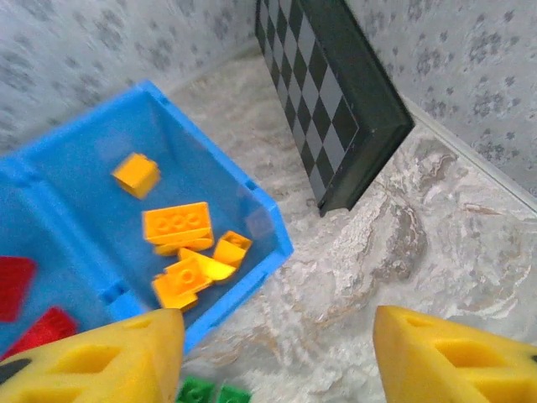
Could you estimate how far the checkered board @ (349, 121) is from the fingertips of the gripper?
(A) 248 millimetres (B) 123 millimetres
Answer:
(A)
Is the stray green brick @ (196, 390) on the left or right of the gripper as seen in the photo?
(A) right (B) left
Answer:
(B)
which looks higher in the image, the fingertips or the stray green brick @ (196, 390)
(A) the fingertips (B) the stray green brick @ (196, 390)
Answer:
(A)
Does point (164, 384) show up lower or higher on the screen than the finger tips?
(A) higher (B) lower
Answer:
(B)
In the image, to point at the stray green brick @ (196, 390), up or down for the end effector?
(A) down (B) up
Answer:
(A)
